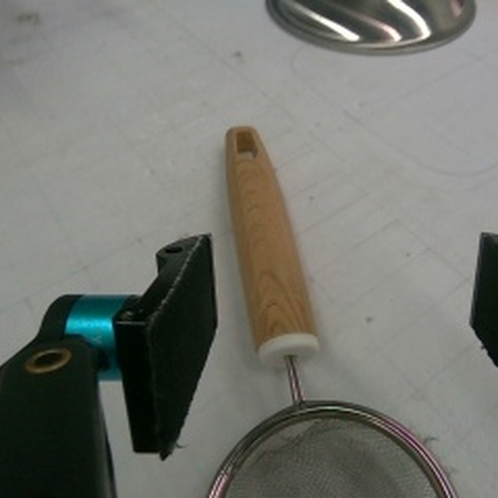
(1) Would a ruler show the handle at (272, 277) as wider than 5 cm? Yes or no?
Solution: no
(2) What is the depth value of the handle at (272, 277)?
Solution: 155 mm
